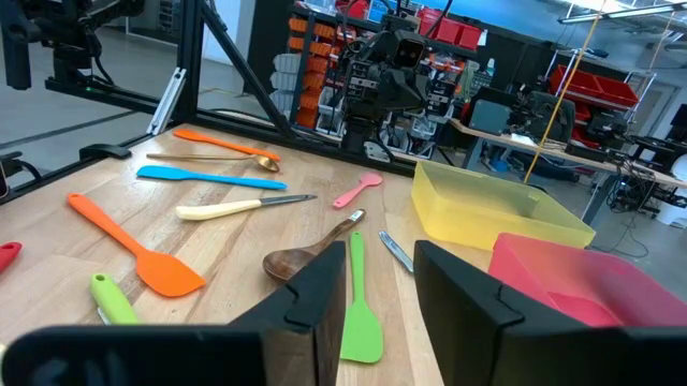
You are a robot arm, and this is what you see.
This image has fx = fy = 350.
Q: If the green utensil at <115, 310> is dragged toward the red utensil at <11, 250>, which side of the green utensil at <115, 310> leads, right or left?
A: Left.
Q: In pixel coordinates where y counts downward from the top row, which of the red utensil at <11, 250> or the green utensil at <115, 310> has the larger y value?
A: The green utensil.
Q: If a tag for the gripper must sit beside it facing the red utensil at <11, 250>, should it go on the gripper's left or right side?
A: Left.
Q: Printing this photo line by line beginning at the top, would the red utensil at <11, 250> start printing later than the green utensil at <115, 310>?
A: No.
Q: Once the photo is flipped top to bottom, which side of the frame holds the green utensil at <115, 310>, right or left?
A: Left.
